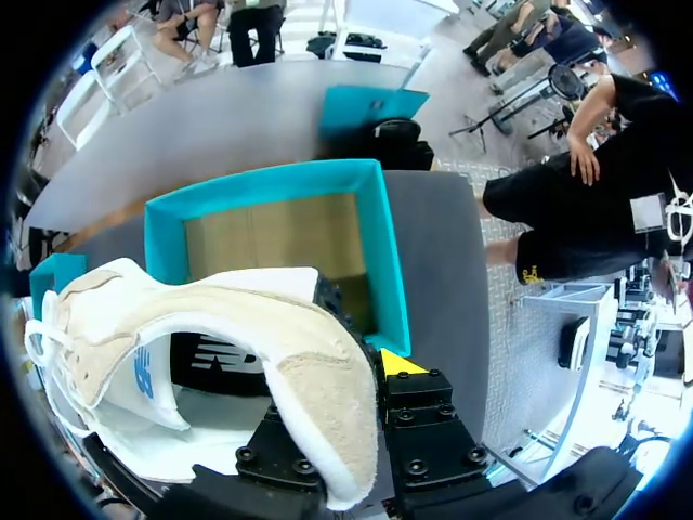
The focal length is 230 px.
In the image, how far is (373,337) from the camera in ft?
1.374

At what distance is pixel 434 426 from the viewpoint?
0.061 metres

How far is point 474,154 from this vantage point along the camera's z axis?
1490 millimetres

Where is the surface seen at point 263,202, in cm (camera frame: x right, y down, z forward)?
(-18.3, -12.0, 38.5)

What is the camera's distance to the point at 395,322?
34.5cm

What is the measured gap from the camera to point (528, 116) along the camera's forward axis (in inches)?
71.23

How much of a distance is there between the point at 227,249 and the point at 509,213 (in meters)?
0.866

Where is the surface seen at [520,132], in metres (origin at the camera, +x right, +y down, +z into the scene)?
(1.735, -1.466, 1.717)

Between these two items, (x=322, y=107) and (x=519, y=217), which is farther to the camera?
(x=322, y=107)

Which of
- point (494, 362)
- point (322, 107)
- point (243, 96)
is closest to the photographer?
point (243, 96)

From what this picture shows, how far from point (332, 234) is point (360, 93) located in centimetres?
63.7

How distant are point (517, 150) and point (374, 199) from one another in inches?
90.33

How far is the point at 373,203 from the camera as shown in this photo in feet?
1.156

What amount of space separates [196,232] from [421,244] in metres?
0.471

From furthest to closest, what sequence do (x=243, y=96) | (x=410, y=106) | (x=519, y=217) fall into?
(x=410, y=106)
(x=519, y=217)
(x=243, y=96)

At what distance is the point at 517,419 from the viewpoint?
64.44 inches

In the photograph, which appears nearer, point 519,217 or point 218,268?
point 218,268

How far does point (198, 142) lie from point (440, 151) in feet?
4.795

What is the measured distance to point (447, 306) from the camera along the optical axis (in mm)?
497

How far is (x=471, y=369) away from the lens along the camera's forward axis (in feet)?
1.702

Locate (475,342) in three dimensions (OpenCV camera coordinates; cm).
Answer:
(29.9, 20.0, 52.0)

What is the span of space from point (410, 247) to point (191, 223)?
0.461m

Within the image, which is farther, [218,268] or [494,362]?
[494,362]
